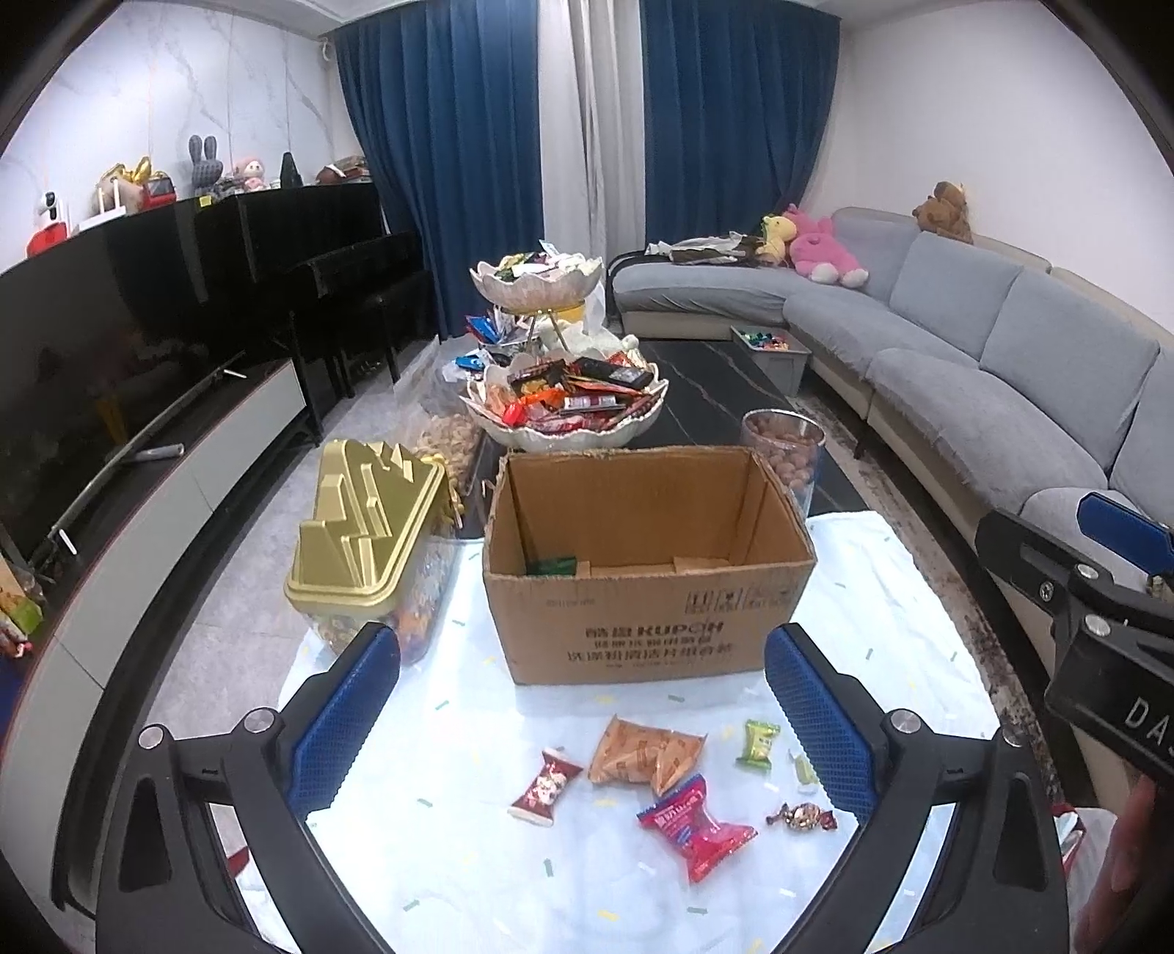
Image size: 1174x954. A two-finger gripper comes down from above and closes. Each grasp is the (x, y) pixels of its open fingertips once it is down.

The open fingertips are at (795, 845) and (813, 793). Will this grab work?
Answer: Yes

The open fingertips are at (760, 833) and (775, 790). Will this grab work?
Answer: No

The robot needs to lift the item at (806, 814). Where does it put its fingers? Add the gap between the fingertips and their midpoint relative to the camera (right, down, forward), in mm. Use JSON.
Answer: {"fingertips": [[799, 842], [809, 794]], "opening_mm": 43, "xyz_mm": [172, 246, 251]}

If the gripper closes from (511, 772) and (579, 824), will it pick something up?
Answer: Yes

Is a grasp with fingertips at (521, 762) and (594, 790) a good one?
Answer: No

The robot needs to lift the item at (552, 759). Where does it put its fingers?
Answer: [[523, 776], [572, 802]]

